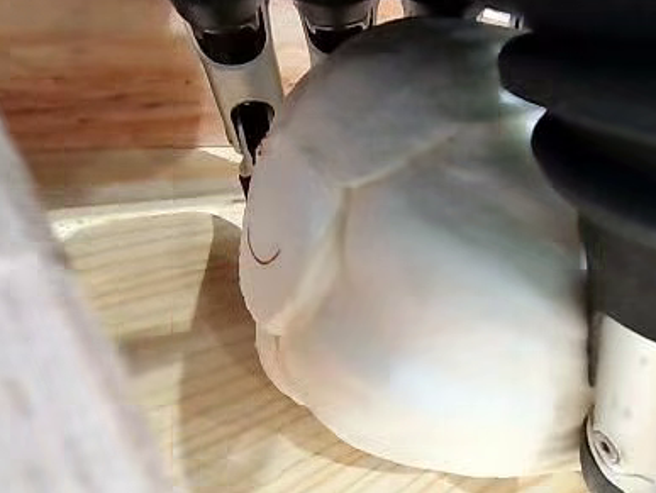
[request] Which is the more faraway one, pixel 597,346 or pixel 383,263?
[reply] pixel 383,263
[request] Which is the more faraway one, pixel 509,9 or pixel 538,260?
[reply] pixel 538,260
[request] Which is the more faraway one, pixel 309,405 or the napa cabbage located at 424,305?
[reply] pixel 309,405
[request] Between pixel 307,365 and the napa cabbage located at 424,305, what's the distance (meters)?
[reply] 0.032 m
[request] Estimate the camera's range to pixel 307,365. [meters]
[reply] 0.115 m
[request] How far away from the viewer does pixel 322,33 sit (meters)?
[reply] 0.129 m
